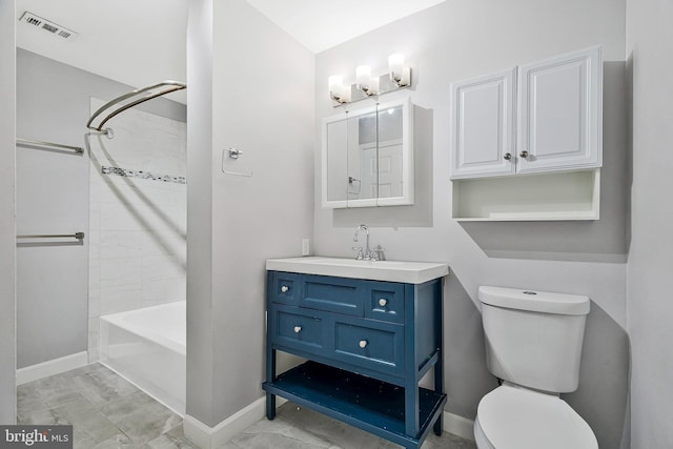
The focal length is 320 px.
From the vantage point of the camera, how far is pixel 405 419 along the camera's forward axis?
154 cm

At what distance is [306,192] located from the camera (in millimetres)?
2365

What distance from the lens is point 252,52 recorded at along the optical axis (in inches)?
75.9

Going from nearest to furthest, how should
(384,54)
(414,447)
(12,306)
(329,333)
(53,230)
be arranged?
(12,306)
(414,447)
(329,333)
(384,54)
(53,230)

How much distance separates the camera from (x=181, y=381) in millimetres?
1969

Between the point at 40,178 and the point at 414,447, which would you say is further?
the point at 40,178

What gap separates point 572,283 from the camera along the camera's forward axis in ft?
4.96

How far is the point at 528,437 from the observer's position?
3.60 ft

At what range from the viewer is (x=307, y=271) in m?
1.79

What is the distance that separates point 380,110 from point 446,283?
111 cm

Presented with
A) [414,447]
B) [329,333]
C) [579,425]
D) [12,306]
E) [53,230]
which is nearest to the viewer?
[12,306]

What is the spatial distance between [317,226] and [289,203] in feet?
1.01

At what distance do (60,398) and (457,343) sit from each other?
2.58 metres

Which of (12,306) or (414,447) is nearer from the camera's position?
(12,306)

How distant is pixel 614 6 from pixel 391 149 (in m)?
1.17

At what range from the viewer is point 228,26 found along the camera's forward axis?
1.77 meters

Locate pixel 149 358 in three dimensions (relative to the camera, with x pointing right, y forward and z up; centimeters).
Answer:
(-127, 220, -91)

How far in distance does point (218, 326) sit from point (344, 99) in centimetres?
164

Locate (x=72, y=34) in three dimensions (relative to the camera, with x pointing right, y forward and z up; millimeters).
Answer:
(-1805, 2203, 1299)

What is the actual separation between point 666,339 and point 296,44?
2.43 metres

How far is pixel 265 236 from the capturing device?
6.64 ft

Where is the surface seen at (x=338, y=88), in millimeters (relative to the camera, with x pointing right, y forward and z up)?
(11, 2191, 921)

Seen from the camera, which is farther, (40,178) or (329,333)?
(40,178)
